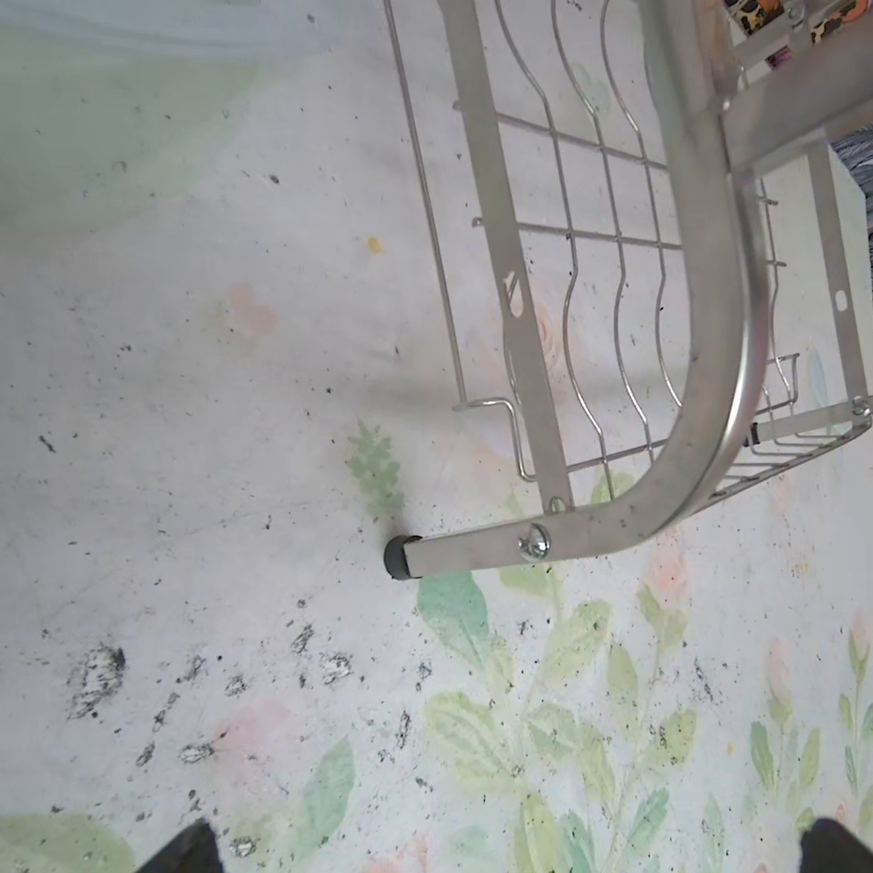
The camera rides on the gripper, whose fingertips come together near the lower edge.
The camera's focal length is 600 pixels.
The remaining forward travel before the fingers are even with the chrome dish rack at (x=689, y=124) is 6.9 cm.
